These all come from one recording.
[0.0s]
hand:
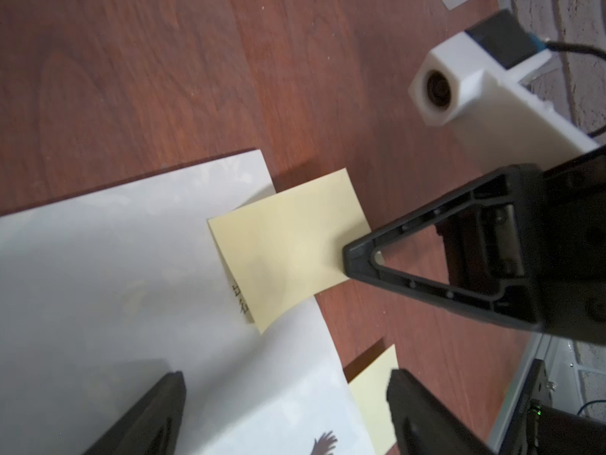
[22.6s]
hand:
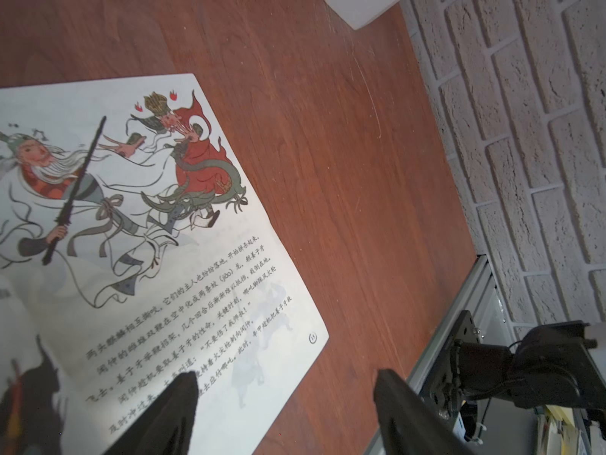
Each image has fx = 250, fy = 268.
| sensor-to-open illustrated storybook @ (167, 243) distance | 15 cm |
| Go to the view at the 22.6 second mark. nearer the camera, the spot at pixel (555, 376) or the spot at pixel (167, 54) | the spot at pixel (167, 54) |
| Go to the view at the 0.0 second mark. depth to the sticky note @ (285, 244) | 13 cm |
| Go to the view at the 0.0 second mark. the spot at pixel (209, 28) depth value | 12 cm |
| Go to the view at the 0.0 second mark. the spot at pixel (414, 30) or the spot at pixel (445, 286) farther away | the spot at pixel (414, 30) |
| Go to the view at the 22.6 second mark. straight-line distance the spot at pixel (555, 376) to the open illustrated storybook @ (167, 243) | 41 cm |
